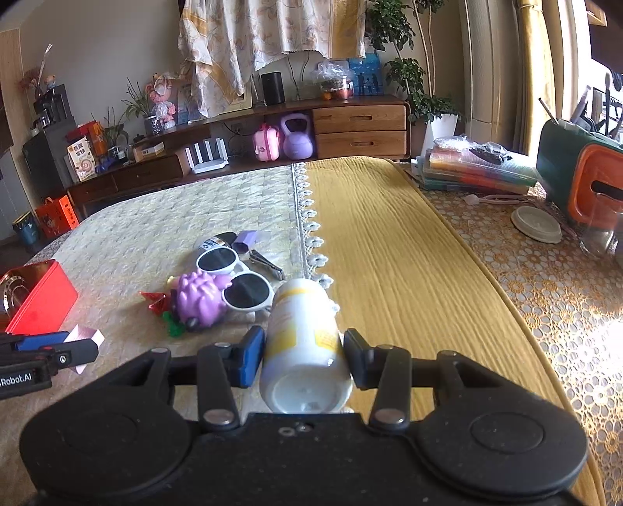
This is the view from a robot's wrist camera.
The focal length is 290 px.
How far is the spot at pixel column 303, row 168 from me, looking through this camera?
Looks like 53.6 centimeters.

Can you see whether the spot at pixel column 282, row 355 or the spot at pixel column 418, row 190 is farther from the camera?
That would be the spot at pixel column 418, row 190.

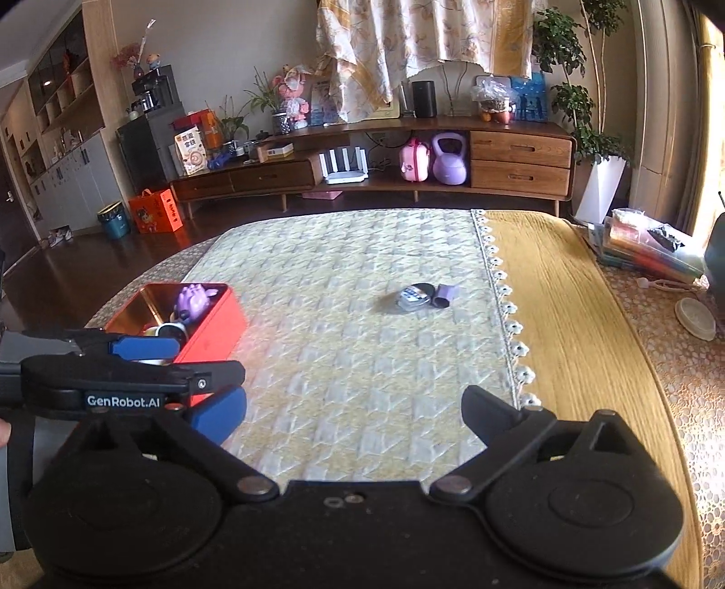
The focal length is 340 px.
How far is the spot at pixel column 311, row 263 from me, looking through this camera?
Looks like 53.2 centimeters.

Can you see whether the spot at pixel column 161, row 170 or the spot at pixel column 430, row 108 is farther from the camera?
That would be the spot at pixel column 161, row 170.

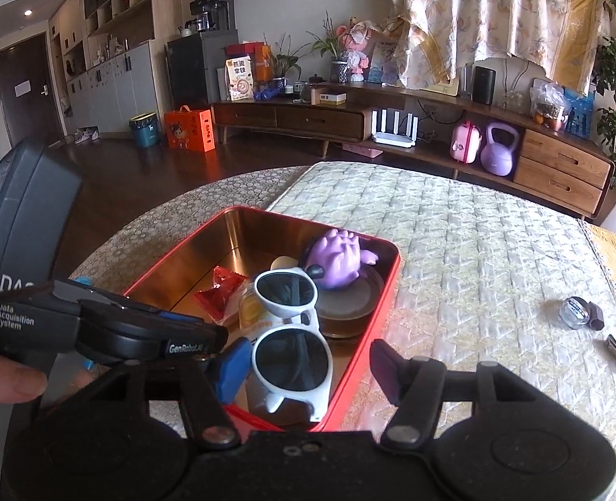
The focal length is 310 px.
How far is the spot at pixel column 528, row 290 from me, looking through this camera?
Looks like 29.1 centimeters.

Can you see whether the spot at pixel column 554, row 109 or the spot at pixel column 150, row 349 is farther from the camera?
That would be the spot at pixel column 554, row 109.

